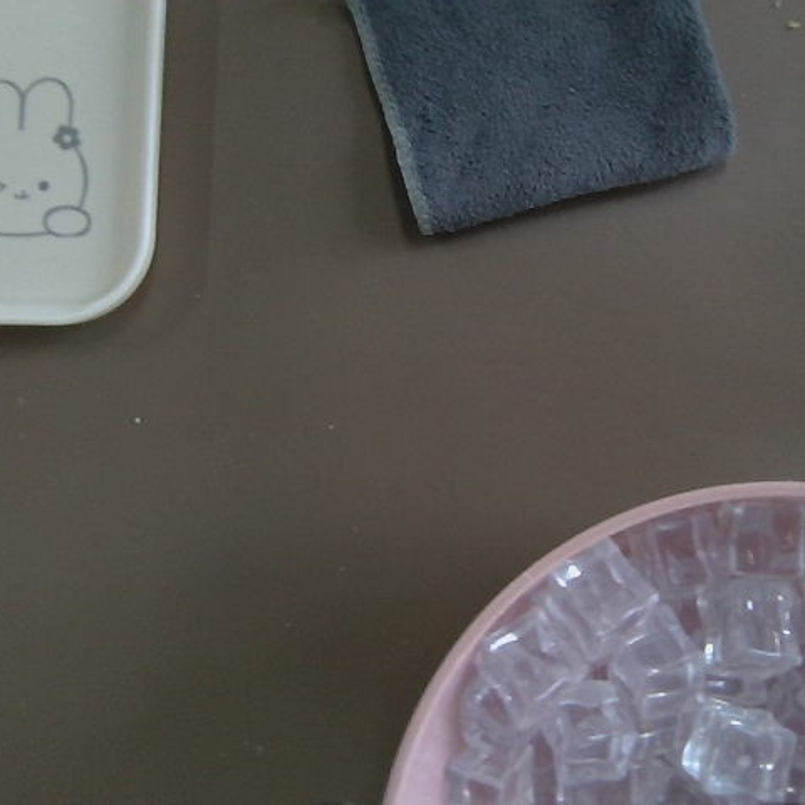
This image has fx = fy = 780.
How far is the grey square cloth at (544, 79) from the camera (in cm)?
28.3
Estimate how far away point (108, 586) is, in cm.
29.8
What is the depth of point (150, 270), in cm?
30.2
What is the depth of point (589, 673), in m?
0.230
